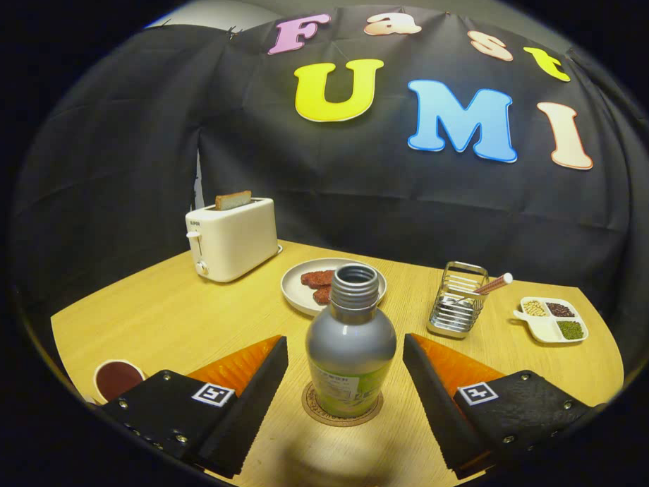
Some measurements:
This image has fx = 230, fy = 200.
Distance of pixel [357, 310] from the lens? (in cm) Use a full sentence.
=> The distance between the lens and pixel [357, 310] is 11.5 cm.
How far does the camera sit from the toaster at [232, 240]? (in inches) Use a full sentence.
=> The toaster at [232, 240] sits 18.2 in from the camera.
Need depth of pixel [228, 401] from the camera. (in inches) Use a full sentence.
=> Pixel [228, 401] appears at a camera distance of 2.5 in.
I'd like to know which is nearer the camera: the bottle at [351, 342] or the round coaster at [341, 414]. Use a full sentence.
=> Weighing the bottle at [351, 342] against the round coaster at [341, 414] for camera distance, the nearer is the bottle.
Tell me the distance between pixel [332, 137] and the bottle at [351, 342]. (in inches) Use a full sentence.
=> Measured point to point, pixel [332, 137] and the bottle at [351, 342] are 26.7 in apart.
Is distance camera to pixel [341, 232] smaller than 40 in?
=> yes
